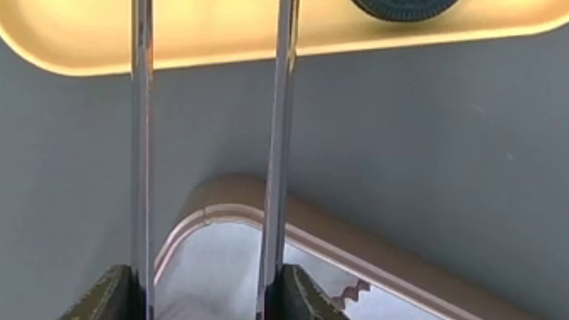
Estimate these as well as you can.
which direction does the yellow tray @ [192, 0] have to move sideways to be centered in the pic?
Right.
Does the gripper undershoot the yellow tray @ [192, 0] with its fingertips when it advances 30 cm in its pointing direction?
No.
